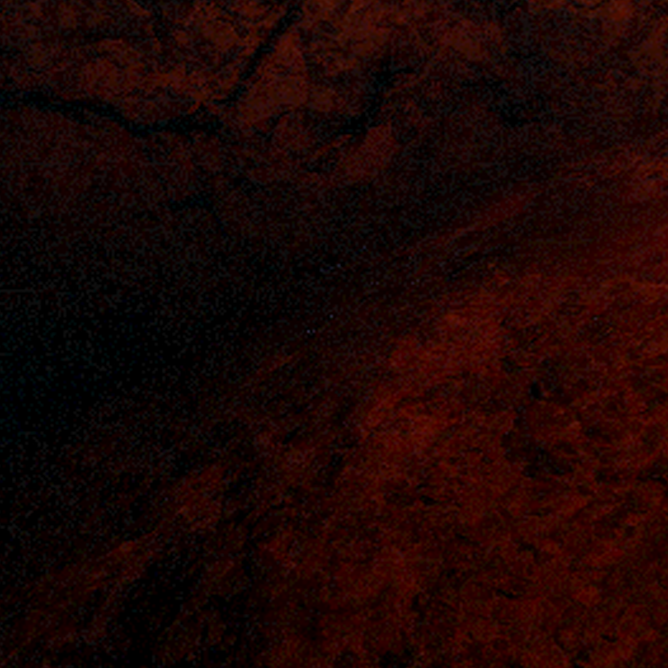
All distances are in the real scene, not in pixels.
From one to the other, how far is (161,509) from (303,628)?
85 cm

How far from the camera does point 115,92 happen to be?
3.88 m

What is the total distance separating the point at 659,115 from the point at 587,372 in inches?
72.0

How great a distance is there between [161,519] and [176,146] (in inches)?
82.1

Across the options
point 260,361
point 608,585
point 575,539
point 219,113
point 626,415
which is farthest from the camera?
point 219,113

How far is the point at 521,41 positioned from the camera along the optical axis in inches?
156

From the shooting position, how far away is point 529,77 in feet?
13.1

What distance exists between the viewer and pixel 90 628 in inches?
82.7

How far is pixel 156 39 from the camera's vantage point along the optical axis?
391 cm

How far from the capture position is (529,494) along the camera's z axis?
2.07 m

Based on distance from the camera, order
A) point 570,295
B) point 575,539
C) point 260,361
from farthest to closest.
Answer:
point 260,361 > point 570,295 > point 575,539

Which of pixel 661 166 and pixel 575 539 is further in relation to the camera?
pixel 661 166

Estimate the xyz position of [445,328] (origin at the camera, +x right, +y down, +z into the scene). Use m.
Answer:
(0.35, -0.03, 2.82)

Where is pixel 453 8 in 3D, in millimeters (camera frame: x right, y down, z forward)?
(560, -1606, 4040)

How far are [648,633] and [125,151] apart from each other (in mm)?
3107

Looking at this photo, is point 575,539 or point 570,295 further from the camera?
point 570,295

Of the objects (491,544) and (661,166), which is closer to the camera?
(491,544)

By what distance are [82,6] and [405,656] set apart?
341 centimetres

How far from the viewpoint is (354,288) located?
136 inches

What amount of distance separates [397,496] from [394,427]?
33 cm

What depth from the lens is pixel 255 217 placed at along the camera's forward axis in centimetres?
387

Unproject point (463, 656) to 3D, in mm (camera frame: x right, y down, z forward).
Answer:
(234, 618, 1690)

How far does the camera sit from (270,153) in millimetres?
3897
